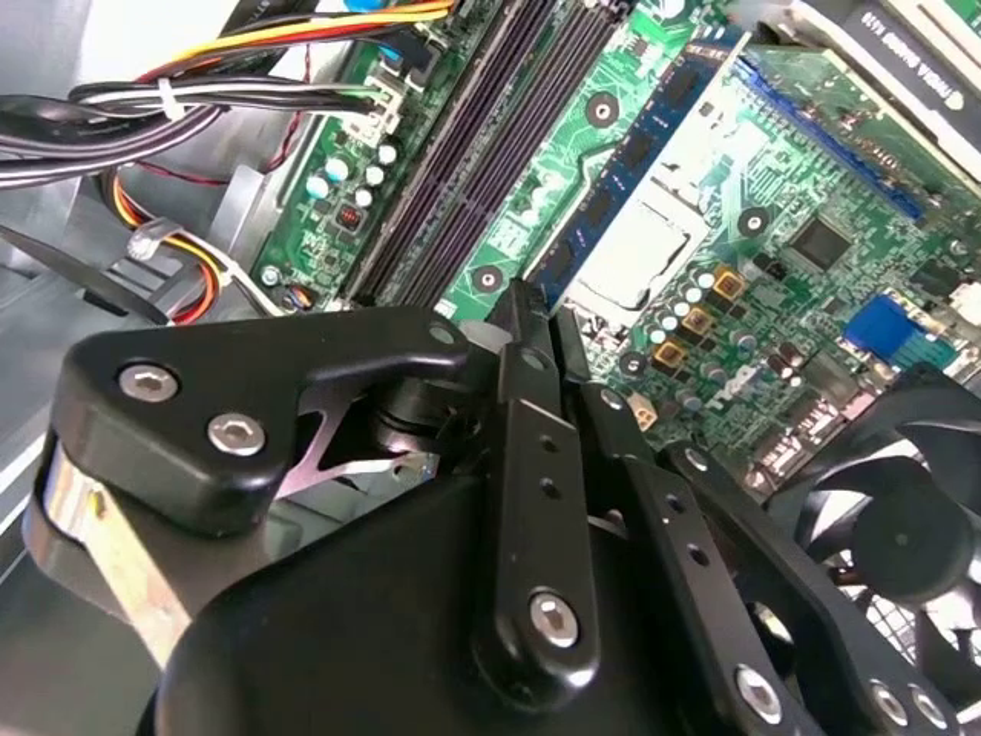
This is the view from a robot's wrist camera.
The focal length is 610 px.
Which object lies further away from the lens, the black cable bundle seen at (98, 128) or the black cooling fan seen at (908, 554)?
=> the black cooling fan
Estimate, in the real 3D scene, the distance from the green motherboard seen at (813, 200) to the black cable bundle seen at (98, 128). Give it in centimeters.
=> 23.9 centimeters
